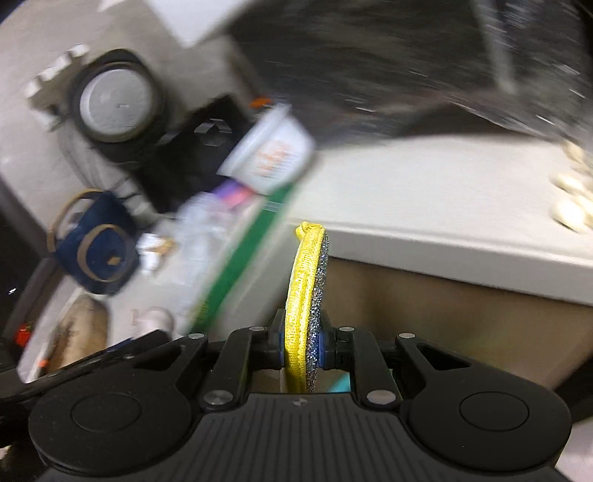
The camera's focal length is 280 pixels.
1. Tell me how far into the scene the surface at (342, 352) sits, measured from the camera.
0.087 m
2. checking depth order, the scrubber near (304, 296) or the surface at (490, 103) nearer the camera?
the scrubber near (304, 296)
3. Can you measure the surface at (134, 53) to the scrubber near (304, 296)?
0.828 m
